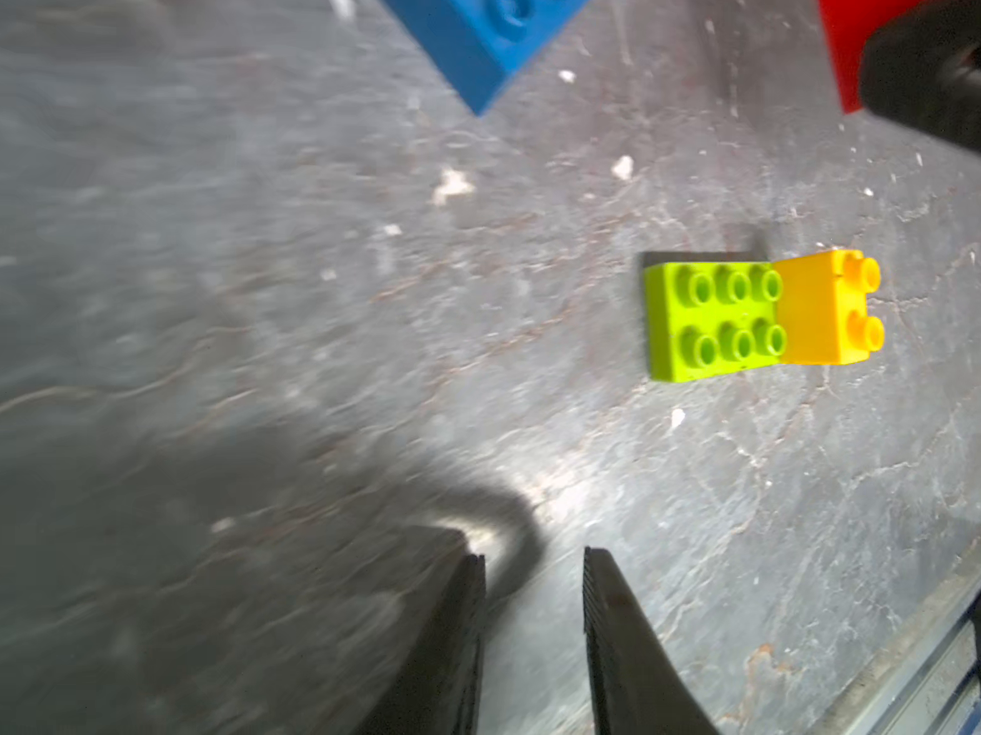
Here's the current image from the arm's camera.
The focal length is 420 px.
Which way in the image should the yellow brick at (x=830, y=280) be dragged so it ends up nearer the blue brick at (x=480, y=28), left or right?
left
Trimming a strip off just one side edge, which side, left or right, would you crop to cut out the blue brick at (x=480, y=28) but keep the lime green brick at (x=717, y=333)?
left
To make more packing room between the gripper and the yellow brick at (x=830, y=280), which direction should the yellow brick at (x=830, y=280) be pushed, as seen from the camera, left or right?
right
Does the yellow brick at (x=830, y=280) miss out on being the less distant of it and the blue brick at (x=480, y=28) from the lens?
yes
